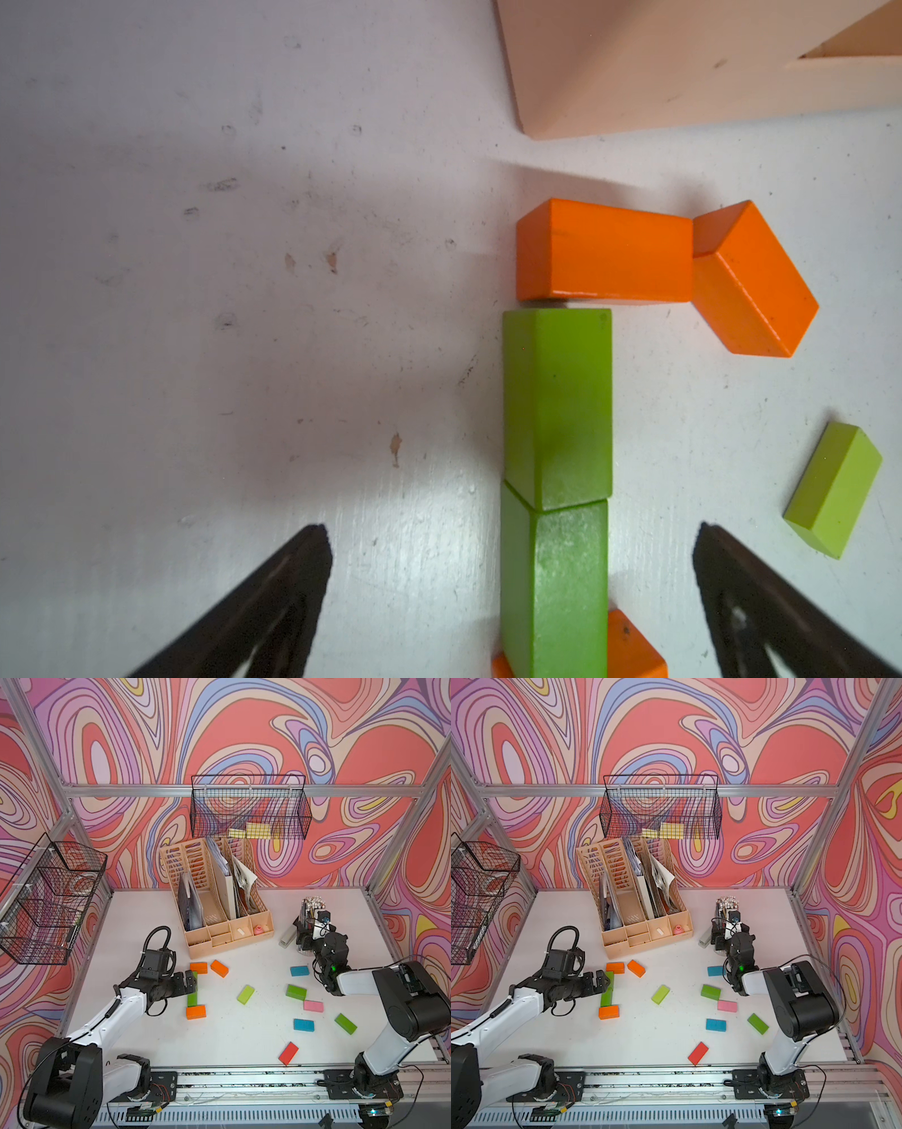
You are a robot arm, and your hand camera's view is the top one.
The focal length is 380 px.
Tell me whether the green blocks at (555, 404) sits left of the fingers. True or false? False.
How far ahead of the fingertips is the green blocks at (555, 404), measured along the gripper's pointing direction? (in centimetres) 3.6 cm.
